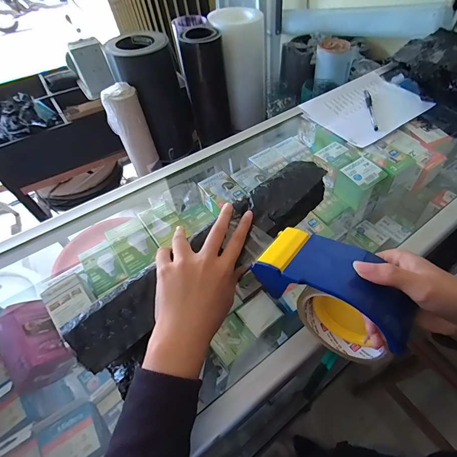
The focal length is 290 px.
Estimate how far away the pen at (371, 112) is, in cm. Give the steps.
Edge pixels: (366, 90), (375, 131)
True size across the line of sight ≈ 9.0 cm
Size in pixels = sqrt((375 - 366)^2 + (131 - 90)^2) = 42 px
Depth = focal length * true size / size in pixels = 290 * 9.0 / 42 = 62.1 cm
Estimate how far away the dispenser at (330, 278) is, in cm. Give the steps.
Edge pixels: (265, 249), (414, 319)
True size across the line of sight ≈ 15.3 cm
Size in pixels = sqrt((414 - 265)^2 + (319 - 249)^2) = 165 px
Depth = focal length * true size / size in pixels = 290 * 15.3 / 165 = 26.9 cm
